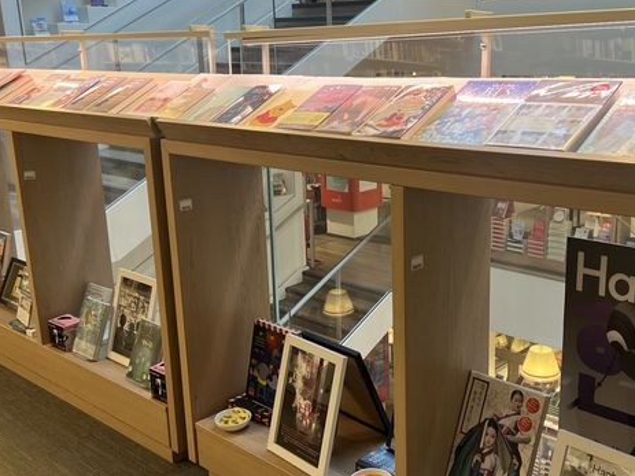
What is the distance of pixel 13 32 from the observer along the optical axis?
8.33 m

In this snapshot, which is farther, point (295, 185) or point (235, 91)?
point (295, 185)

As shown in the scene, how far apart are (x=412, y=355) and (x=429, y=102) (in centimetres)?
60

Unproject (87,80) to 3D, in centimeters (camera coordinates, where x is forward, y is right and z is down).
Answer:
(290, -89, -61)

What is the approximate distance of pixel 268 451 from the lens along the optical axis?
2.15 meters

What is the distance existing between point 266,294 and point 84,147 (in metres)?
1.14

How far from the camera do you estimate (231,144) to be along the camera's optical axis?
199cm

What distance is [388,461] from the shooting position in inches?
79.7

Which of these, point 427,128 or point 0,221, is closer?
point 427,128

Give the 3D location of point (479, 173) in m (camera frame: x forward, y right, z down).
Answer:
(1.42, 0.33, -0.13)

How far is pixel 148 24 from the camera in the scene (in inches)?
342

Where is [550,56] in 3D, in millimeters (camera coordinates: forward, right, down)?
(2483, 828, -644)

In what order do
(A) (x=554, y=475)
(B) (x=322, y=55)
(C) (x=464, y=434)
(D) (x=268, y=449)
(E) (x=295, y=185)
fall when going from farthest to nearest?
1. (E) (x=295, y=185)
2. (B) (x=322, y=55)
3. (D) (x=268, y=449)
4. (C) (x=464, y=434)
5. (A) (x=554, y=475)

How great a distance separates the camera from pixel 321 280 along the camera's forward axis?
446 cm

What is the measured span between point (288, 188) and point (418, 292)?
6.25ft

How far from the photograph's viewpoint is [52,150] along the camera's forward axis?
9.87 feet

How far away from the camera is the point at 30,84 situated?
3081mm

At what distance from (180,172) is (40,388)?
1490 millimetres

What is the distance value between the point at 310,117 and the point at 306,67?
0.95 meters

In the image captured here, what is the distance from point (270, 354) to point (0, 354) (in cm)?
171

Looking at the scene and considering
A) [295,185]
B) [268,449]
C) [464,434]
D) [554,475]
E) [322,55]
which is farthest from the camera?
[295,185]

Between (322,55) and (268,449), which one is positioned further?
(322,55)

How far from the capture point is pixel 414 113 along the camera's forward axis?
165 centimetres
